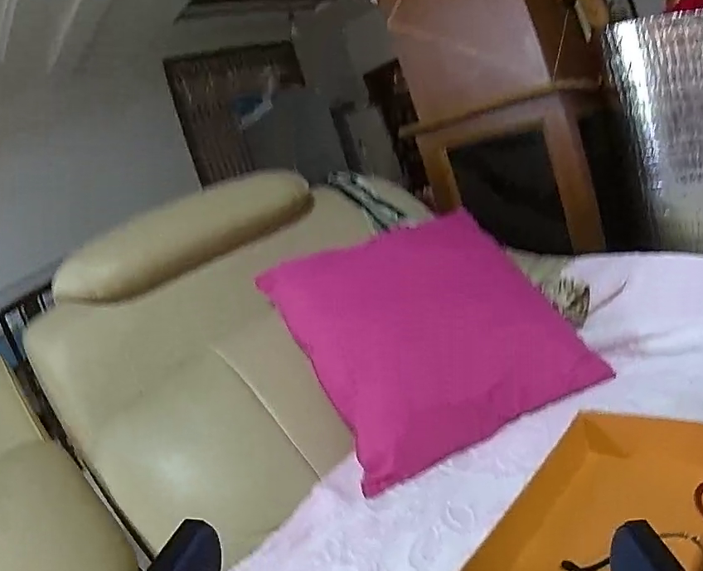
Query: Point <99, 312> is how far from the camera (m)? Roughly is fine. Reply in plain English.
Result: 0.75 meters or so.
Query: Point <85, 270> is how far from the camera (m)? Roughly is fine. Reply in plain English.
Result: 0.75 meters or so.
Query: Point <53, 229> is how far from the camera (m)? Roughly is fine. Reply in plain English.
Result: 3.67 meters or so.
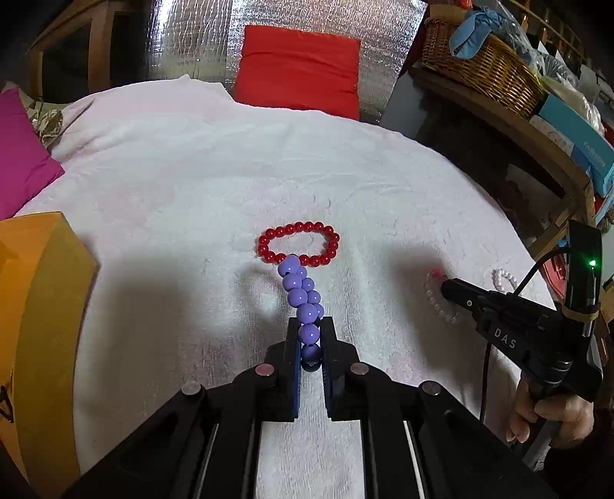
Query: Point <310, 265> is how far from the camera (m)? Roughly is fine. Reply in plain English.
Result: 0.19 meters or so.
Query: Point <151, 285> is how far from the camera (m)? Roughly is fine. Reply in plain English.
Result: 0.15 meters or so.
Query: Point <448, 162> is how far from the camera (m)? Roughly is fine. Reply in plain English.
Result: 0.53 meters or so.
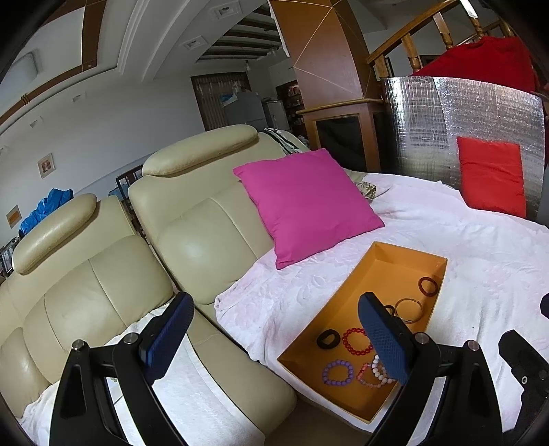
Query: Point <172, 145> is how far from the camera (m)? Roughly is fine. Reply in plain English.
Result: 0.69 meters or so.
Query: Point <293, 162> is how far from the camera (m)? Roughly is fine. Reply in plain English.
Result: 0.68 meters or so.
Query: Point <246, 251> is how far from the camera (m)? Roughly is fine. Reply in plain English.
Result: 0.65 meters or so.
